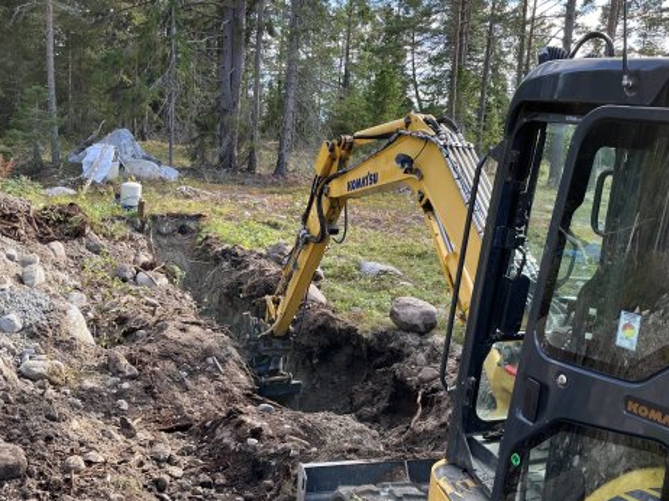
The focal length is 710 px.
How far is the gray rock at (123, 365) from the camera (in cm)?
633.2
